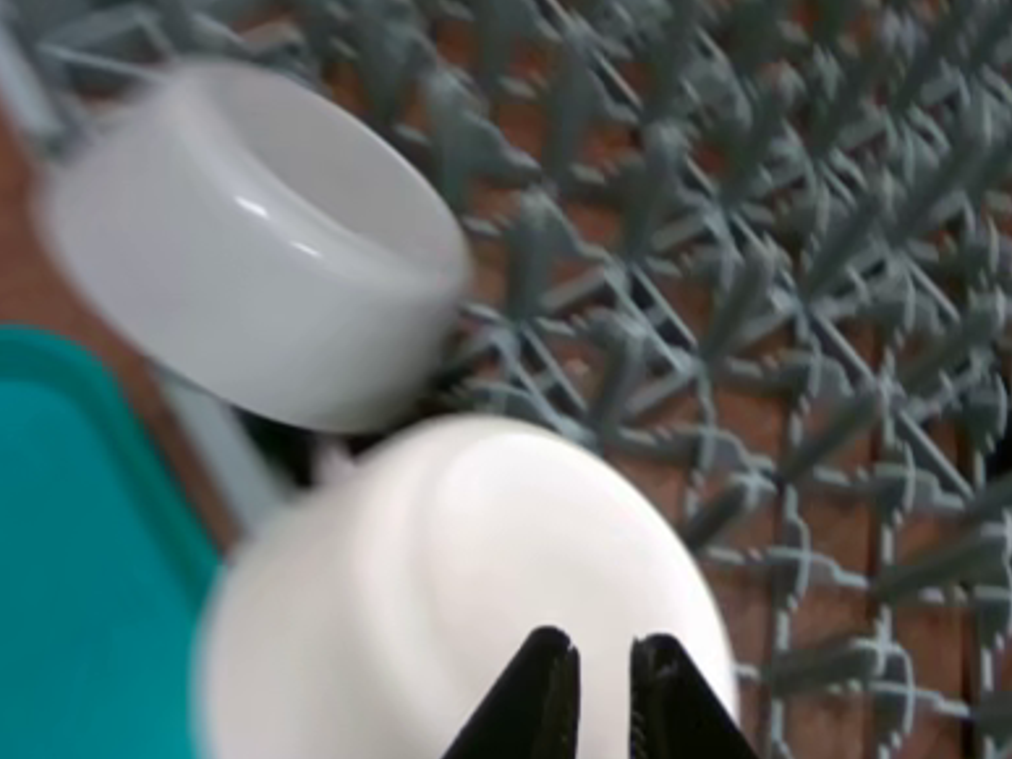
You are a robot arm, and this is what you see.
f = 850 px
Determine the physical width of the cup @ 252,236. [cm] 9.9cm or so.
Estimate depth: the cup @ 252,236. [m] Its depth is about 0.197m.
